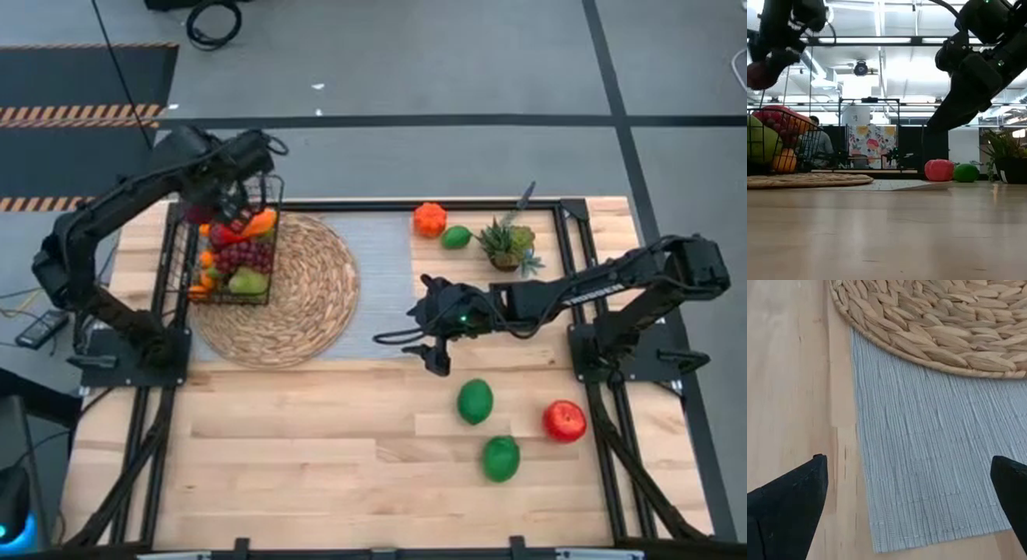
### What's the straight-line gap from fingertip to the grey placemat at pixel (955, 459)?
a) 8.5 inches
b) 17.5 inches
c) 4.1 inches
c) 4.1 inches

